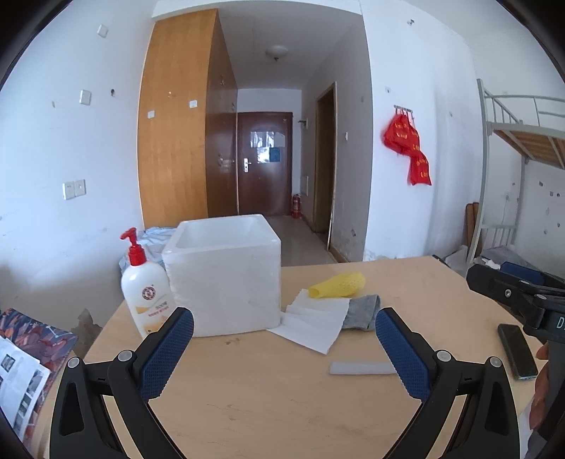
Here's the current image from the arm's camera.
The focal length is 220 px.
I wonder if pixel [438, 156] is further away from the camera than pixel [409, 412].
Yep
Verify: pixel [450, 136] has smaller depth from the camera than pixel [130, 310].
Nope
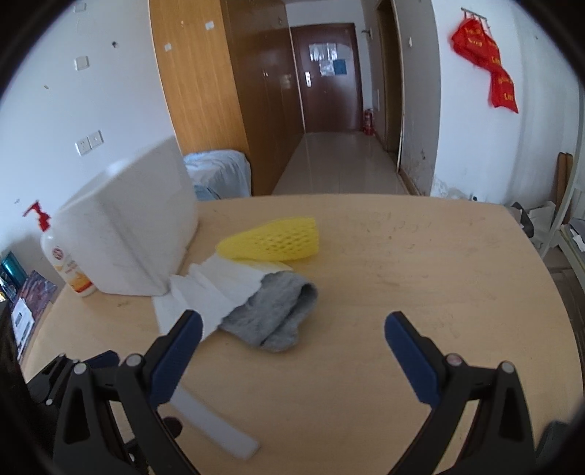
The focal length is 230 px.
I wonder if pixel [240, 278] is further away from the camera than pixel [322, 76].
Nope
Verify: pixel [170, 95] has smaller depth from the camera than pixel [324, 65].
Yep
